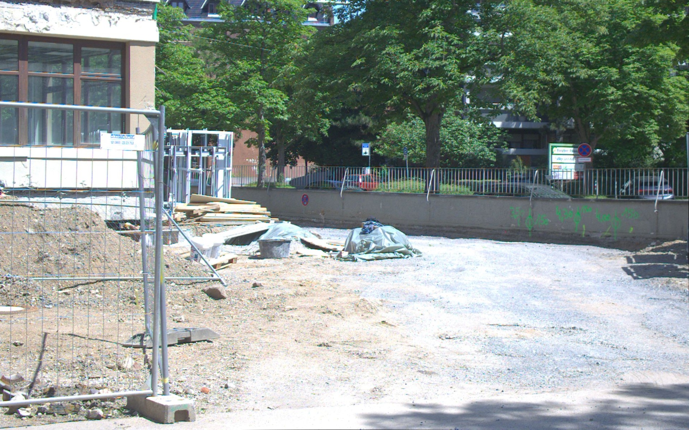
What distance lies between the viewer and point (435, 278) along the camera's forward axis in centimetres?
1946

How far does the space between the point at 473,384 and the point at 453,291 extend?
26.5 ft

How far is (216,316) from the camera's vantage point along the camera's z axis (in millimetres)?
13983

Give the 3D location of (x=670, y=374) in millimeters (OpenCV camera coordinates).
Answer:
(2831, 1404, 10614)

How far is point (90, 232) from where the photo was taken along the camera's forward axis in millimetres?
17362

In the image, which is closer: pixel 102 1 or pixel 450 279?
pixel 450 279

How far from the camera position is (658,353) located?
12.2 m

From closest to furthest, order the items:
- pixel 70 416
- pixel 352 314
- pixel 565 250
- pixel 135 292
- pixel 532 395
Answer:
pixel 70 416 < pixel 532 395 < pixel 352 314 < pixel 135 292 < pixel 565 250

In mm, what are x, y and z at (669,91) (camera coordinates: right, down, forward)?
(14274, -5182, 53674)

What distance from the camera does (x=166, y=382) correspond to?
9.51 metres

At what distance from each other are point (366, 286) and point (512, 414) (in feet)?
33.0

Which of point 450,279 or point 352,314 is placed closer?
point 352,314

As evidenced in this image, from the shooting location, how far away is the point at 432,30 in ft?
134

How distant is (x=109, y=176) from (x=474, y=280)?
39.1 ft

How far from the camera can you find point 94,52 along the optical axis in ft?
94.4

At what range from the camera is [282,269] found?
20878 mm

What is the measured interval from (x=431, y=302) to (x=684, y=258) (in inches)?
352

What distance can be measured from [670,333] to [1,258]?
8521 millimetres

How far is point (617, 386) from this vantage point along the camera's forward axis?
9805 millimetres

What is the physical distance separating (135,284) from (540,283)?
21.0 ft

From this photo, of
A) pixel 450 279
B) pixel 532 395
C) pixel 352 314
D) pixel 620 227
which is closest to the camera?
pixel 532 395

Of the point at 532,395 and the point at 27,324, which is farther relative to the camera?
the point at 27,324

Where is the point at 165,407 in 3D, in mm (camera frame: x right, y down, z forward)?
(-1128, 1254, 7869)
